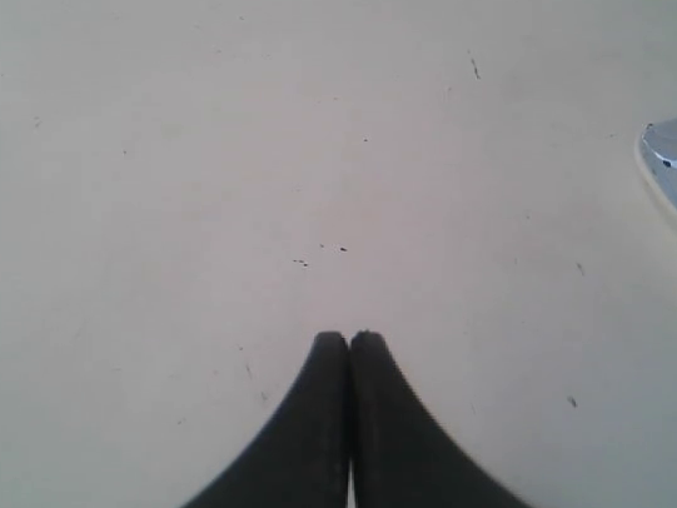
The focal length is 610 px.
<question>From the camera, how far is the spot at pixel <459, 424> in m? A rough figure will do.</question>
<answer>approx. 0.25m</answer>
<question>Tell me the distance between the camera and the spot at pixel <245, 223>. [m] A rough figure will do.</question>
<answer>approx. 0.34m</answer>
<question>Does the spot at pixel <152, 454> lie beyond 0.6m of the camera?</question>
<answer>no</answer>
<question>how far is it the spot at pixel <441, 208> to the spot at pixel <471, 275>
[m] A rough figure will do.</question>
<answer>approx. 0.05m</answer>
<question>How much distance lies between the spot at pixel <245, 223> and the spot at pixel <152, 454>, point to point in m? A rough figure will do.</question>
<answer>approx. 0.13m</answer>
